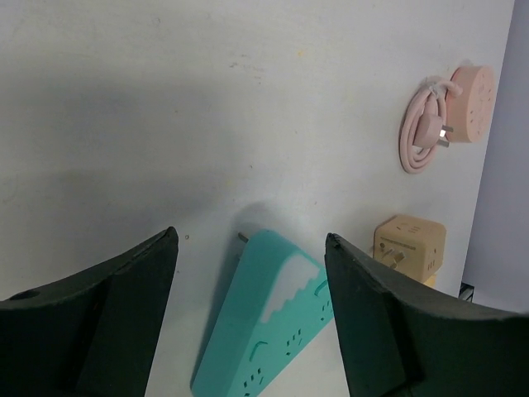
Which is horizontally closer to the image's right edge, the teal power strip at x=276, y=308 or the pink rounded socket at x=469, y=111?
the pink rounded socket
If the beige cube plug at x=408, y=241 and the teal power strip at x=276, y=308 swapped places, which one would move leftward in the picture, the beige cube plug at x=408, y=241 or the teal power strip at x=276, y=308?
the beige cube plug
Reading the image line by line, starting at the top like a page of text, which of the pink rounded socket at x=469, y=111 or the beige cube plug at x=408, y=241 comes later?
the beige cube plug
